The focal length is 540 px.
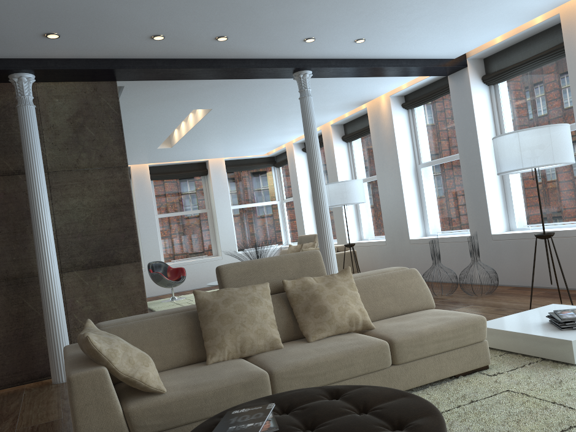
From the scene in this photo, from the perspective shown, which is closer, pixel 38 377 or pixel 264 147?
pixel 38 377

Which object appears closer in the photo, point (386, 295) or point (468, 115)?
point (386, 295)

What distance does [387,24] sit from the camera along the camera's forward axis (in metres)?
5.43

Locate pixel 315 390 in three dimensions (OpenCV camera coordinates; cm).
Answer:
(13, 82, 254)

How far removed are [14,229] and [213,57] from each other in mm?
2612

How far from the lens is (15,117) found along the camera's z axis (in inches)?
211

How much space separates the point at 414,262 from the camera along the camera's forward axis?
8648 mm

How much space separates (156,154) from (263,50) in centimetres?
606

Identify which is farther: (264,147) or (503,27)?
(264,147)

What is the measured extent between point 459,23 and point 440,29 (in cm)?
21

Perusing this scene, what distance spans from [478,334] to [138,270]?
11.7 feet

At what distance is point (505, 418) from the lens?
2721 millimetres

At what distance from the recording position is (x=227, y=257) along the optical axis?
13.1 meters

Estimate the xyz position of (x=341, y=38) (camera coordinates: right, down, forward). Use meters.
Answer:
(0.55, -1.84, 5.65)

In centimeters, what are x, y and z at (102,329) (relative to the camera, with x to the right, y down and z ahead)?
(-112, 68, 327)

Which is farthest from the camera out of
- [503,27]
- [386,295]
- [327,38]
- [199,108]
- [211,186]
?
[211,186]

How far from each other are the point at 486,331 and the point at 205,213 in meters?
10.3

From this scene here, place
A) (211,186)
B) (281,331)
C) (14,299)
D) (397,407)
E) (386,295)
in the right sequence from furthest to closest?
(211,186), (14,299), (386,295), (281,331), (397,407)

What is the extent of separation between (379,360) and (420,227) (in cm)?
585

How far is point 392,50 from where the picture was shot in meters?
6.29

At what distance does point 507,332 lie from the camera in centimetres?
385

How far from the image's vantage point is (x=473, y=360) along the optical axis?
3510 millimetres

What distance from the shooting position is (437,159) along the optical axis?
8.44m
